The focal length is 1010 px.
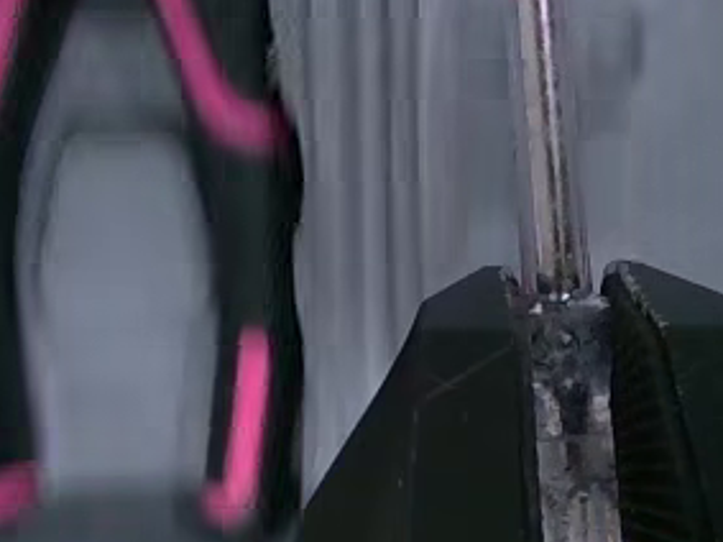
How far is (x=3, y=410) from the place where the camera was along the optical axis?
0.154 meters

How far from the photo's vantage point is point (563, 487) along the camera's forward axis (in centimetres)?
8.7

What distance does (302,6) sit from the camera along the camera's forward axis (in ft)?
0.454

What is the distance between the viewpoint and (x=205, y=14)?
139mm

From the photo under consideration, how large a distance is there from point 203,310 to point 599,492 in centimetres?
8.3

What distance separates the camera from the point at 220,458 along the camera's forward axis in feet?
0.485

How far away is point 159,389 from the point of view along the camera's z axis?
16.1cm

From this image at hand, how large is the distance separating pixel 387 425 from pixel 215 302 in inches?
3.21

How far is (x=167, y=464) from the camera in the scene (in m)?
0.163

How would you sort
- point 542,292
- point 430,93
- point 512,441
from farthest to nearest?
point 430,93 → point 542,292 → point 512,441

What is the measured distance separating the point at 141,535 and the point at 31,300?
1.53 inches

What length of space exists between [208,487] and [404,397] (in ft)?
0.275

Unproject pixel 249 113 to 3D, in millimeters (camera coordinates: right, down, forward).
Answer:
(-15, -22, 142)

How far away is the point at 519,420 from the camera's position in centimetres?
6.7

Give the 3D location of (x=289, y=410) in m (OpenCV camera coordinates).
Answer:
(-0.010, 0.020, 0.149)

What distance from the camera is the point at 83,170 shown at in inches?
6.06

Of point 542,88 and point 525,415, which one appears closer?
point 525,415

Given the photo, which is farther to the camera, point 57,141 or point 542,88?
point 57,141

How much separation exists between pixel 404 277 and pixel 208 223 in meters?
0.030

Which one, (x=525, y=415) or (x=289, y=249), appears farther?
(x=289, y=249)

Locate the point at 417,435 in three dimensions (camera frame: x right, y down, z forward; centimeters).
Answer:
(0.4, 1.1, 6.7)

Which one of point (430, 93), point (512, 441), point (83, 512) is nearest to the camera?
point (512, 441)
